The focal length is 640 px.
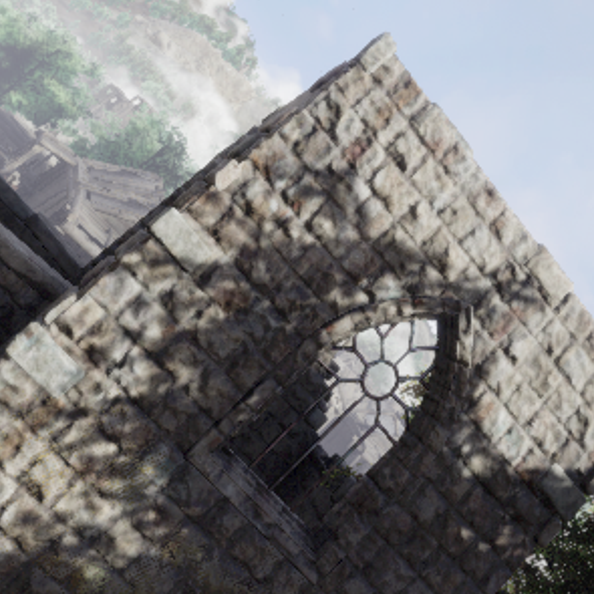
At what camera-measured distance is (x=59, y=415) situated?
669 cm

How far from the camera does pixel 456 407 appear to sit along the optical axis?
7.59 meters

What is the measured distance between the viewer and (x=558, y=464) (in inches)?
319

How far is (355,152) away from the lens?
695 cm

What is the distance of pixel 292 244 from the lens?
22.8ft

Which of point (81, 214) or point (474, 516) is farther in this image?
point (81, 214)

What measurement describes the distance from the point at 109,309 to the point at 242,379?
1541mm

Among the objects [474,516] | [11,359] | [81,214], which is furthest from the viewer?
[81,214]

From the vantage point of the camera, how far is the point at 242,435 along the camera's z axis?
1297 centimetres

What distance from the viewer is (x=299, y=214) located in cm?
691

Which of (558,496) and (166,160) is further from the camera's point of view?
(166,160)

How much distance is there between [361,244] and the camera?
7.12m

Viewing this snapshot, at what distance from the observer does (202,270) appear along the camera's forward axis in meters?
6.78

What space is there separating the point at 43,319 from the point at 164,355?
47.2 inches

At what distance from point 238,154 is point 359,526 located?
4.37 metres

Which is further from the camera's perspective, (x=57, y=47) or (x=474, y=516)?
(x=57, y=47)

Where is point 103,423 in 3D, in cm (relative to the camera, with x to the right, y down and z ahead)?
(-188, 121, 679)

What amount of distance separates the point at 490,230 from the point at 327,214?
79.6 inches

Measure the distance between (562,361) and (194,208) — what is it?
4.85 m

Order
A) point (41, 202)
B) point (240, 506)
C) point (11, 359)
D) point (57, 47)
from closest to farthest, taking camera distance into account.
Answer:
point (11, 359)
point (240, 506)
point (41, 202)
point (57, 47)

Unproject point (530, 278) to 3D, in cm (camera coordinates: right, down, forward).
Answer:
(287, -24, 765)

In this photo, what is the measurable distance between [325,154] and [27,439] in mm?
4086

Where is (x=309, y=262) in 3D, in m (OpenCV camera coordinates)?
(0.16, -0.40, 7.02)
